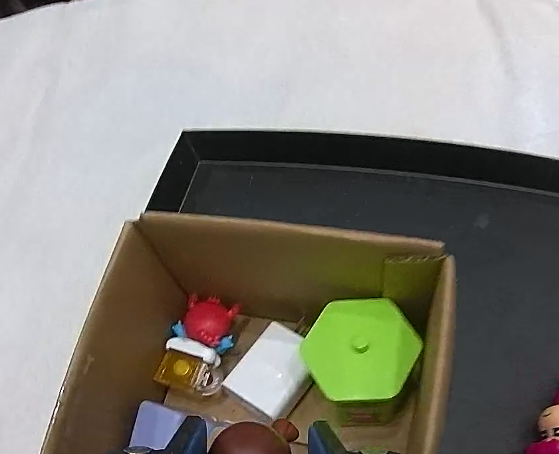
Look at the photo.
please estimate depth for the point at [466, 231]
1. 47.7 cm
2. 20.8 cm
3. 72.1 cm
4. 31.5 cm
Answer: 4
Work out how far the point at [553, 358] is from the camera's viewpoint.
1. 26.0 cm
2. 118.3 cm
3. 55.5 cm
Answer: 1
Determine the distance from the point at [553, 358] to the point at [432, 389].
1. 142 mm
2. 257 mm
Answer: 1
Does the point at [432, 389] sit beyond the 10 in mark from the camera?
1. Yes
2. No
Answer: 2
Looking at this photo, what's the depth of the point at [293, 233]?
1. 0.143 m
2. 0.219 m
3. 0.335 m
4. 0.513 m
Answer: 2
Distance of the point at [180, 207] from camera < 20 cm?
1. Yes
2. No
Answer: 2
